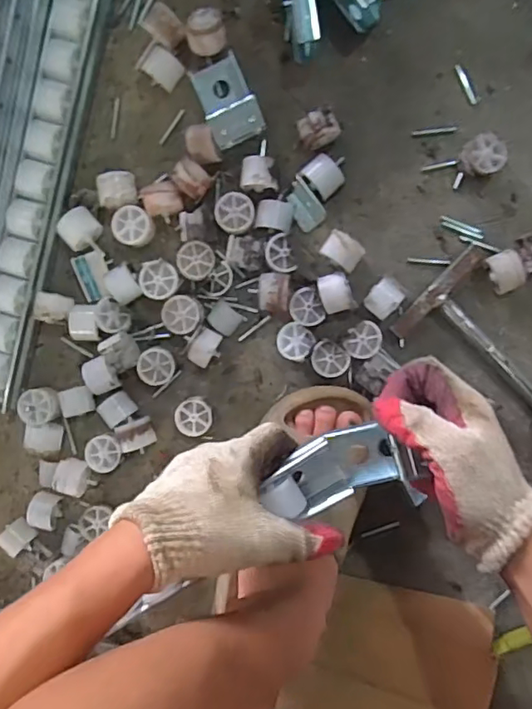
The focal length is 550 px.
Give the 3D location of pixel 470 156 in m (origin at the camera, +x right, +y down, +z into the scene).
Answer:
(0.177, -0.171, 0.483)

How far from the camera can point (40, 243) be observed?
0.509 m

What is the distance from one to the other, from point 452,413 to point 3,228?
1.368ft

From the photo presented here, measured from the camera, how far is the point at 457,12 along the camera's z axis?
49.9cm

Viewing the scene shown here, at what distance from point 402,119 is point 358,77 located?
55 millimetres

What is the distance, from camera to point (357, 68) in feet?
1.665

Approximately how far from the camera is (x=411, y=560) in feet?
1.726

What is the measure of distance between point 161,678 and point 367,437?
9.55 inches

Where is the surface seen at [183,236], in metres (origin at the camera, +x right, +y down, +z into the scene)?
(-0.075, -0.108, 0.503)

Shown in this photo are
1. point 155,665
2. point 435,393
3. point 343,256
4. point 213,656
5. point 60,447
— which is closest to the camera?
point 155,665

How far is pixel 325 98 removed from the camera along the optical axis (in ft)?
1.688

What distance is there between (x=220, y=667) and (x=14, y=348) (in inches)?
14.07

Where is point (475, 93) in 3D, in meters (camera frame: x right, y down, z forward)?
(0.188, -0.235, 0.503)

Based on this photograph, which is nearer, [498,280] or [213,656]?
[213,656]

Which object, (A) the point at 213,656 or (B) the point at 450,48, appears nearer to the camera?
(A) the point at 213,656

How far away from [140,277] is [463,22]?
36.9 centimetres

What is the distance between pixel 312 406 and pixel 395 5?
36.8cm

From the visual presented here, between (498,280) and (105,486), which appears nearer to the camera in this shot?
(498,280)

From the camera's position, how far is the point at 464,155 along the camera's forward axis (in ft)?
1.599

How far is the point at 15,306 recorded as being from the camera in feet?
1.657

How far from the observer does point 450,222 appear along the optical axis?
51.0 cm

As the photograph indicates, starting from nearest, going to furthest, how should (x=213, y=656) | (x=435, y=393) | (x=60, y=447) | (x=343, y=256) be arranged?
(x=213, y=656)
(x=435, y=393)
(x=343, y=256)
(x=60, y=447)

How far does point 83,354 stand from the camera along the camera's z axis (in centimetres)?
54.4
